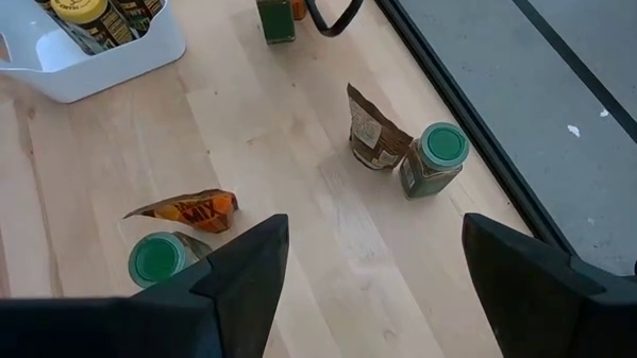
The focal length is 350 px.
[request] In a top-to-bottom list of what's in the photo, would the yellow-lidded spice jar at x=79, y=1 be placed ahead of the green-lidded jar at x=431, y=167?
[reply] Yes
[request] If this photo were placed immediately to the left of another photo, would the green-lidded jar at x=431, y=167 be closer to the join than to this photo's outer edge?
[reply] Yes
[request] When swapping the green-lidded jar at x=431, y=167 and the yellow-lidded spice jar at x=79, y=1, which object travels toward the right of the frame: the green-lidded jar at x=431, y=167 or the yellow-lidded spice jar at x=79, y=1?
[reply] The yellow-lidded spice jar
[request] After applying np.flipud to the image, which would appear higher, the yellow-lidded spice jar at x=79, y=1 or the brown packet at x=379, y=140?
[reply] The brown packet
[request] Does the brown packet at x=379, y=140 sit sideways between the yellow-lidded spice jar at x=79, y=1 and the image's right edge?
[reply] Yes
